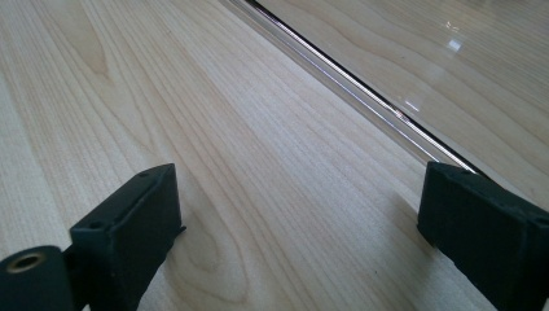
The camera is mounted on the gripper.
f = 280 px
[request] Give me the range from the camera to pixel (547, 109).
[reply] 12.1 cm from the camera.
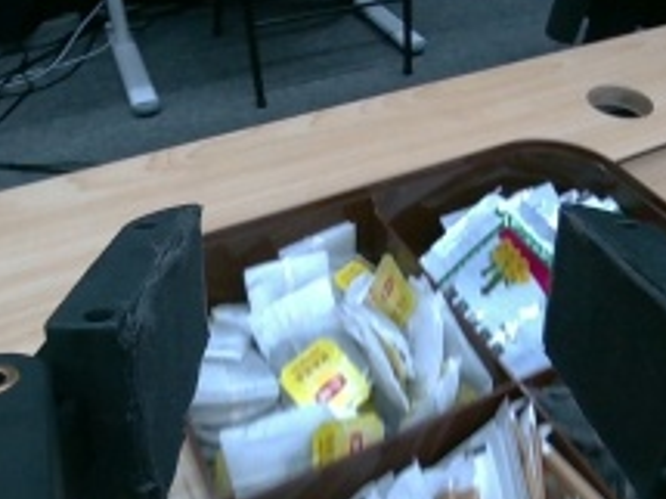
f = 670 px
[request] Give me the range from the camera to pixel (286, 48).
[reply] 200.2 cm from the camera.
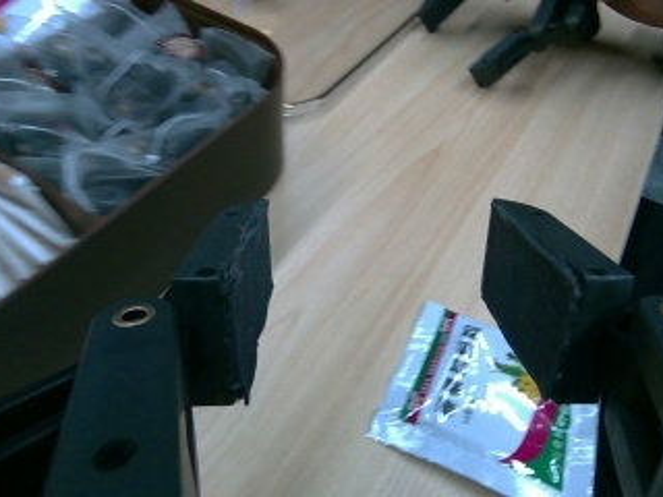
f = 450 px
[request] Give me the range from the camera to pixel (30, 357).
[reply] 15.9 cm from the camera.
